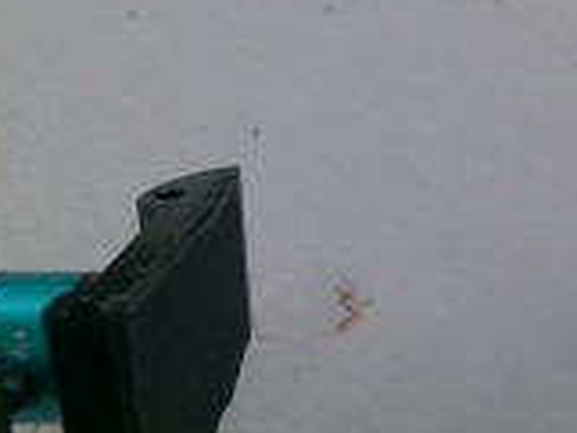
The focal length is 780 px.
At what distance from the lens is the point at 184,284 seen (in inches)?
3.40

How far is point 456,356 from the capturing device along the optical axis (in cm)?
15.3

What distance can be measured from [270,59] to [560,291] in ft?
0.321

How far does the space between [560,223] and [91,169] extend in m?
0.109

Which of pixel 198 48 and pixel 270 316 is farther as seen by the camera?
pixel 198 48

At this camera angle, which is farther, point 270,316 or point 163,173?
point 163,173

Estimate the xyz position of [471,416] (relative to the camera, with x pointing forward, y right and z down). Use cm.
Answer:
(14.5, 3.5, 3.8)

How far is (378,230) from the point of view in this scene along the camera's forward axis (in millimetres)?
172

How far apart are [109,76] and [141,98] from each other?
0.013m

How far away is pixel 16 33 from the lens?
0.734 ft

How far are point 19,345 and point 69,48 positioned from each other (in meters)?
0.151

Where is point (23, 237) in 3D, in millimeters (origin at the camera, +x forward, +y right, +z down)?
(183, -57, 4)

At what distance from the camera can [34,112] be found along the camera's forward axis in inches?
8.09

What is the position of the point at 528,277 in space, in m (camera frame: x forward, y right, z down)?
(0.160, 0.051, 0.013)

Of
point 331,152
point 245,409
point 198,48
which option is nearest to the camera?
point 245,409

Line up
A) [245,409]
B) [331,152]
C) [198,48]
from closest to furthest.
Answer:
1. [245,409]
2. [331,152]
3. [198,48]

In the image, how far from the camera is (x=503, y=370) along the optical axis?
150 millimetres

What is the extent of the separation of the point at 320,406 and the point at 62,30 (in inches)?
5.18

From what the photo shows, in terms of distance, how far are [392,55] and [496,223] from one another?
5.9 cm

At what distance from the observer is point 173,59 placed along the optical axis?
21.1 centimetres

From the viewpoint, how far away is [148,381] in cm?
7.7

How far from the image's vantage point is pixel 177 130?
0.645ft
